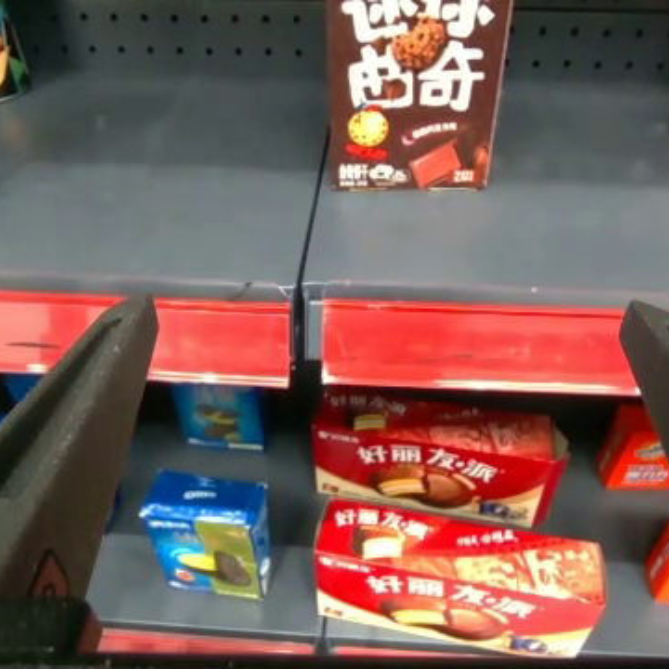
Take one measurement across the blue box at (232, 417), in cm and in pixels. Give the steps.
Real span ≈ 9.3 cm
Opposite edges: (179, 417), (261, 417)
Span in the image = 261 - 179 = 82 px
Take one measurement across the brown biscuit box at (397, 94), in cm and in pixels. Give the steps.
Real span ≈ 8.3 cm
Opposite edges: (331, 94), (498, 94)
Span in the image = 498 - 331 = 167 px
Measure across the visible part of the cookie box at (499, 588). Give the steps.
Real span ≈ 22.4 cm
Opposite edges: (317, 556), (602, 607)
Span in the image = √((602 - 317)² + (607 - 556)²) = 290 px
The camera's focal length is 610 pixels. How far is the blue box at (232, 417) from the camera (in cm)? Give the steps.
Depth = focal length × real span / span in the image = 610 × 9.3 / 82 = 69.2 cm
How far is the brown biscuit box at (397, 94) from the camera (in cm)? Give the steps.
Depth = focal length × real span / span in the image = 610 × 8.3 / 167 = 30.3 cm
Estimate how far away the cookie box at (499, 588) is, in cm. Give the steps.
Depth = focal length × real span / span in the image = 610 × 22.4 / 290 = 47.1 cm
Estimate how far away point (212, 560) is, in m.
0.530
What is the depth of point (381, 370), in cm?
27.2
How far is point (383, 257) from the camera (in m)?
0.287
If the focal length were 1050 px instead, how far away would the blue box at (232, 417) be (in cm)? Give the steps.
Depth = focal length × real span / span in the image = 1050 × 9.3 / 82 = 119.1 cm
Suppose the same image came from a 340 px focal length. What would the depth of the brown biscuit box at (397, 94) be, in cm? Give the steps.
Depth = focal length × real span / span in the image = 340 × 8.3 / 167 = 16.9 cm
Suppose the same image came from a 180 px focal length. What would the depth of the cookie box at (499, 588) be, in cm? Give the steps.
Depth = focal length × real span / span in the image = 180 × 22.4 / 290 = 13.9 cm
